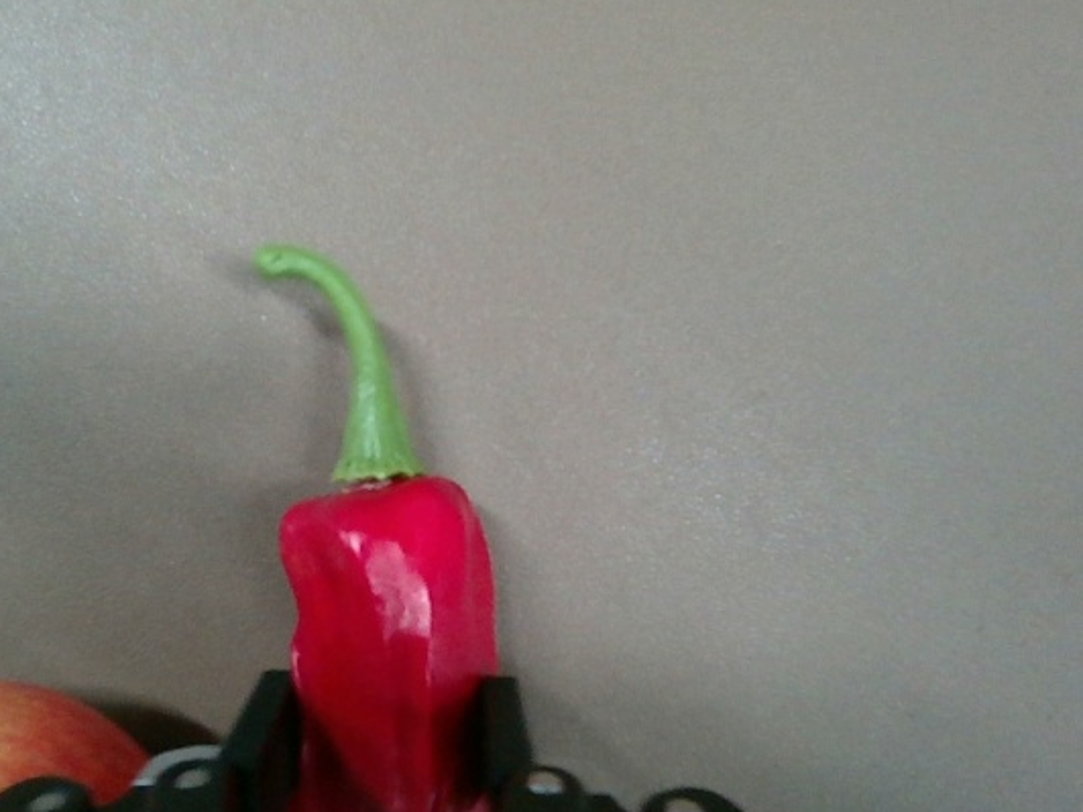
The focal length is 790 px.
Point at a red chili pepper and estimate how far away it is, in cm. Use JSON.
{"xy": [383, 554], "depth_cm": 13.8}
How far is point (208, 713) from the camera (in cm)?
17.0
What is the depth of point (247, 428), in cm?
16.8
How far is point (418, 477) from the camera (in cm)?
15.3
